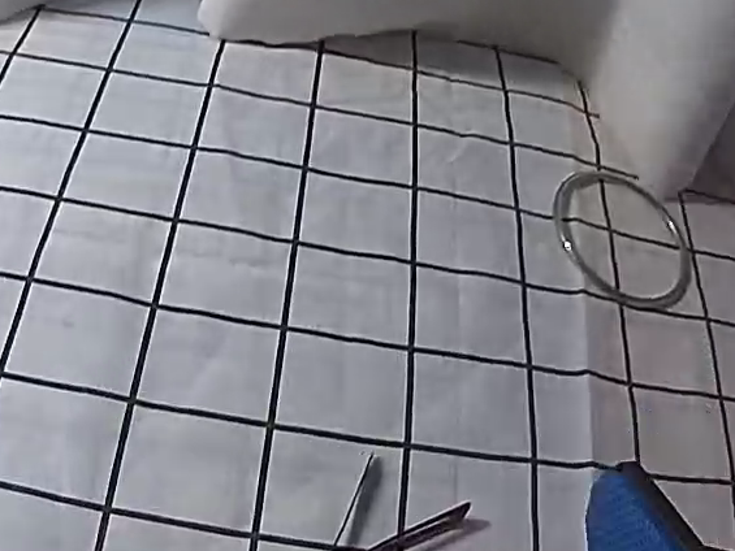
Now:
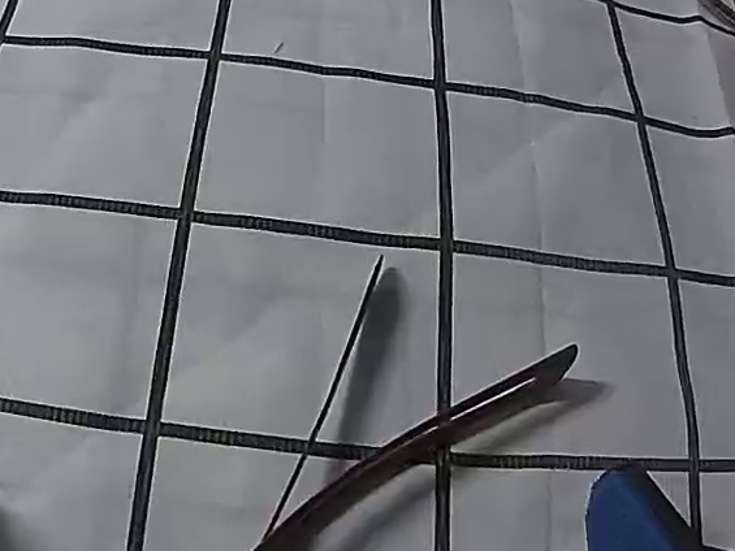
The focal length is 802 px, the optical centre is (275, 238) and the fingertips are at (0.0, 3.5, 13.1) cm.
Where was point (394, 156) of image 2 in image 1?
[383, 394]
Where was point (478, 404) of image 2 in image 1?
[420, 529]
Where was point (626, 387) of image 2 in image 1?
[499, 525]
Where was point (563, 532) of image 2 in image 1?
out of view
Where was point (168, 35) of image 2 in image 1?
[257, 312]
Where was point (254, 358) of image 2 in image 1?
[305, 504]
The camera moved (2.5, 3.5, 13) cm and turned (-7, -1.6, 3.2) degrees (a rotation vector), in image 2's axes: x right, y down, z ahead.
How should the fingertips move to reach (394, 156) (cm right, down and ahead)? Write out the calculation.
Match in image 1: (383, 394)
Lens distortion: small
With the camera's turn undone = (383, 394) rotated by (7, 1.6, -3.2) degrees = (410, 288)
Parallax in y = 288 − 156 = 132 px
Pixels from centre = 288 − 238 = 50 px
Depth = (focal length × move down − pixels from centre × move ahead) / parallax = (802 × 3.5 − 50 × 13) / 132 = (2807 − 650) / 132 = 2157 / 132 = 16.3 cm
Right of the camera = (x − centre x) × depth / focal length = (394 − 275) × 16.3 / 802 = 2.4 cm
Down from the camera = (y − centre y) × depth / focal length = (156 − 238) × 16.3 / 802 = -1.7 cm
Offset = (right, down, depth) − fingertips = (2.4, -1.7, 16.3) − (0.0, 3.5, 13.1) = (2.4, -5.2, 3.2) cm
Between the fingers? no
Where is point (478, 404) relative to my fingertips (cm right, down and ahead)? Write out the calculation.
Match in image 1: (420, 529)
Lens distortion: too large to triangulate
Depth by eye ≈ 12.4 cm
Right of the camera ≈ 3.3 cm
Down from the camera ≈ 2.7 cm
Offset = (right, down, depth) − fingertips = (3.3, 2.7, 12.4) − (0.0, 3.5, 13.1) = (3.3, -0.8, -0.7) cm
Between the fingers? maybe
